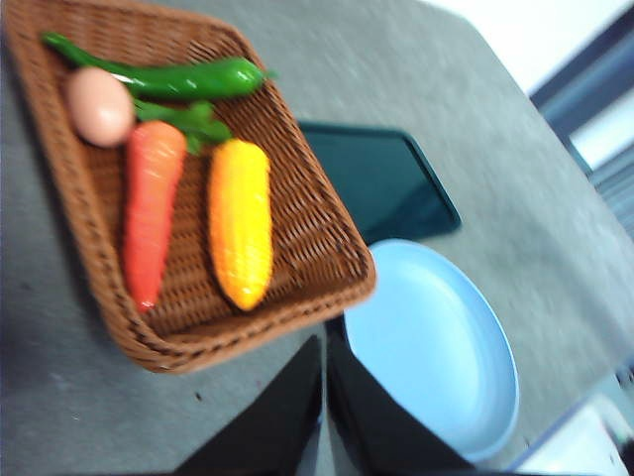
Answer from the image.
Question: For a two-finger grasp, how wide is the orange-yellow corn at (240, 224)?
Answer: 1.8 in.

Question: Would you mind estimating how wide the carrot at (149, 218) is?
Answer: 1.2 in.

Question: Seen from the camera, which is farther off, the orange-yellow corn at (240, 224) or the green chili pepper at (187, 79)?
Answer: The green chili pepper.

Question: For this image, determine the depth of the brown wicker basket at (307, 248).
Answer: 14.6 in.

